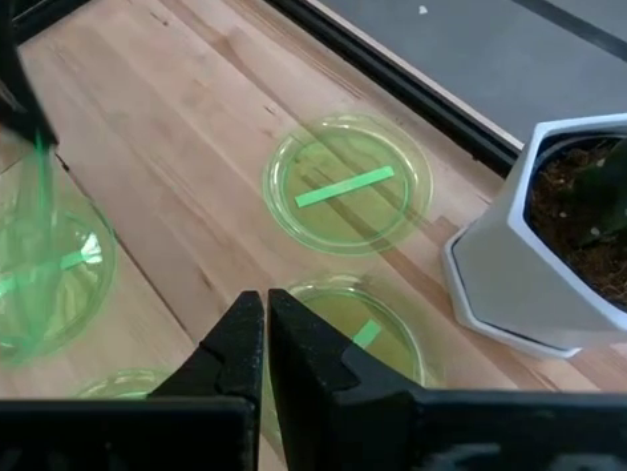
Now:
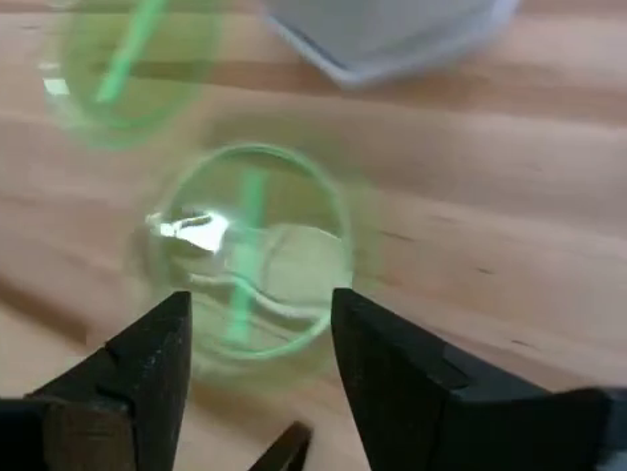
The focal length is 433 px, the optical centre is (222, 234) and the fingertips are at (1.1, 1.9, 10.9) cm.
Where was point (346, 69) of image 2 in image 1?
[474, 317]
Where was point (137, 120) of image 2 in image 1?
[310, 233]
